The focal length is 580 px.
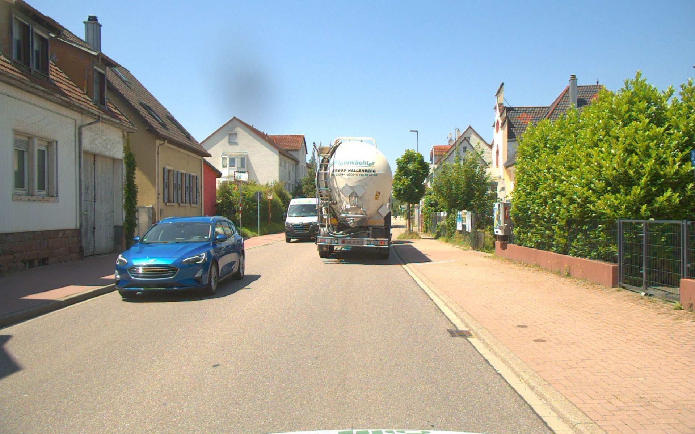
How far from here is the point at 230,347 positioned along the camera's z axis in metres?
6.81

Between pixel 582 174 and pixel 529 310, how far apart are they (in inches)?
192

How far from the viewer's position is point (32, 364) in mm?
6339

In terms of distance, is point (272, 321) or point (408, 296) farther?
point (408, 296)

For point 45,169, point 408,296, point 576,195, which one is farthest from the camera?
point 45,169

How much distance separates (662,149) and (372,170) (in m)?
8.67

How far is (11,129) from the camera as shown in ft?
48.1

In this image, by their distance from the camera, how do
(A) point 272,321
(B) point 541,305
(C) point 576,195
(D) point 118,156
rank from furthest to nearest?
1. (D) point 118,156
2. (C) point 576,195
3. (B) point 541,305
4. (A) point 272,321

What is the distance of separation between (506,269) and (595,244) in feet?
10.6

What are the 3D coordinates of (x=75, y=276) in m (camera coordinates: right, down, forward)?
(-6.67, 1.45, 14.04)

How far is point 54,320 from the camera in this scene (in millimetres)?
8950

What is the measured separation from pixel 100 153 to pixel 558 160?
14.9 m

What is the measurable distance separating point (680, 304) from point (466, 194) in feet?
70.1

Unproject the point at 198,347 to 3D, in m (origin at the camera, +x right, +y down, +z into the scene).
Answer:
(-1.81, 1.49, 6.83)

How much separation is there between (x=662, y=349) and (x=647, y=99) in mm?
7650

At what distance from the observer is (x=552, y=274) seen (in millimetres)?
14064

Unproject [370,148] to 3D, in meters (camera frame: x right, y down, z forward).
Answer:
(0.54, -1.95, 18.35)

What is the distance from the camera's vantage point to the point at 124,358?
633 cm

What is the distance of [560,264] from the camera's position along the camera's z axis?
14.2 metres

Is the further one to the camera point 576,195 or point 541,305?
point 576,195

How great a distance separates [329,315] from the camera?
9042 millimetres

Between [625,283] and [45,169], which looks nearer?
[625,283]

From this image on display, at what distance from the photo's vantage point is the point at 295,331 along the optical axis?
7832 mm
